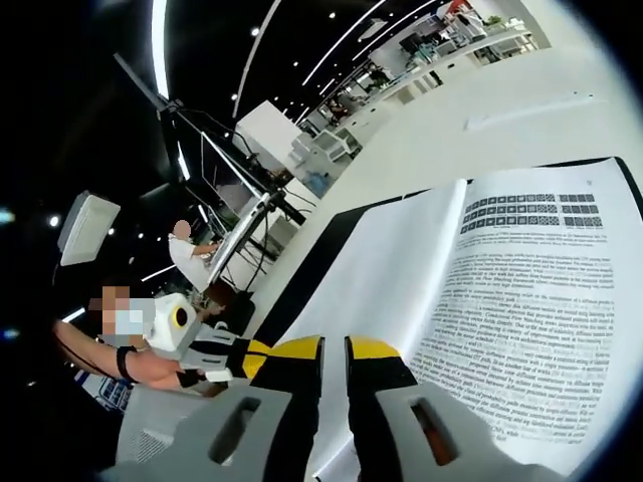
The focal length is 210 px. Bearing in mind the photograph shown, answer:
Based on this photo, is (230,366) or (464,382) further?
(230,366)

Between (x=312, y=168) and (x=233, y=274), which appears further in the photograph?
(x=312, y=168)

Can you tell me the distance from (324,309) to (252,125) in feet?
15.451

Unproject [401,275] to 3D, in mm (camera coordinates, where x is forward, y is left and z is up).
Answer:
(179, -63, -26)

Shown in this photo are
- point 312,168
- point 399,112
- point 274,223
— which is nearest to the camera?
point 399,112

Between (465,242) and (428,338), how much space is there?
3.09 inches

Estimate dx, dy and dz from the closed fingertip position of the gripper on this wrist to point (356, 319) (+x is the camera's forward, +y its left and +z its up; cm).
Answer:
(6.2, -2.0, -0.7)

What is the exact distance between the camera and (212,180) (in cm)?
63.4

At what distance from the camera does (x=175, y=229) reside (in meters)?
1.812

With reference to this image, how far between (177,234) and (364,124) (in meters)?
2.557

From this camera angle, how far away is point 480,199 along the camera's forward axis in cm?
14.9

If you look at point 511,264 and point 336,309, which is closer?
point 511,264

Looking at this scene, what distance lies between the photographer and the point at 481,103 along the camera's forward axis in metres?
0.271

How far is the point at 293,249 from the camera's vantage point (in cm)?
50.2

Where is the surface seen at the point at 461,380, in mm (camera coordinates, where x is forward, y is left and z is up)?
(81, -71, -73)

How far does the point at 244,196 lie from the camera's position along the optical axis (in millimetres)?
537

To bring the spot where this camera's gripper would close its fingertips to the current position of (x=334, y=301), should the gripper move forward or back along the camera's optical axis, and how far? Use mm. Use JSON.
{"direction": "forward", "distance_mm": 113}

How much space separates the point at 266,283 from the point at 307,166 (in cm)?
378.0

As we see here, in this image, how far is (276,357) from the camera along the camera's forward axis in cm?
7.7

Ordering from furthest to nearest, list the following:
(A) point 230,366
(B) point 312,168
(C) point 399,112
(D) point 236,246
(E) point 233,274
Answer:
(B) point 312,168 → (E) point 233,274 → (C) point 399,112 → (D) point 236,246 → (A) point 230,366

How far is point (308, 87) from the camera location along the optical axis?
14.031 feet

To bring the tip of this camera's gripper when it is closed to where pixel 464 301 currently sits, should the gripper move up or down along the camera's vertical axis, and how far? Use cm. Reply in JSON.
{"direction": "up", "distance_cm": 2.6}

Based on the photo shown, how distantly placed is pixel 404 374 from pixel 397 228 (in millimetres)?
188

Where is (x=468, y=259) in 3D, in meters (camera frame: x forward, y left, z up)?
(0.129, -0.100, -0.010)

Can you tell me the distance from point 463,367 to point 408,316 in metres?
0.060

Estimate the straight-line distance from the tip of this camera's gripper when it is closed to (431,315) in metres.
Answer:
0.067

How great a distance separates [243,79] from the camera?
258.0 cm
